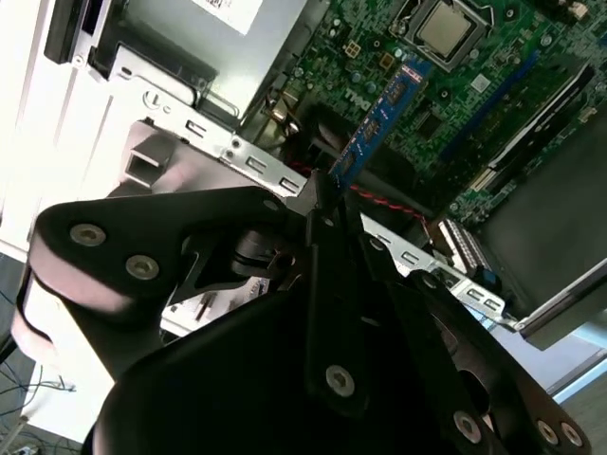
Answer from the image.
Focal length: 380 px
distance from the surface at (x=471, y=277) to the surface at (x=197, y=214) is roughly 0.226 m
The surface at (x=471, y=277) has a depth from the camera of 0.264 m.
The distance of the surface at (x=251, y=163) from the surface at (x=496, y=81) is about 0.244 m.
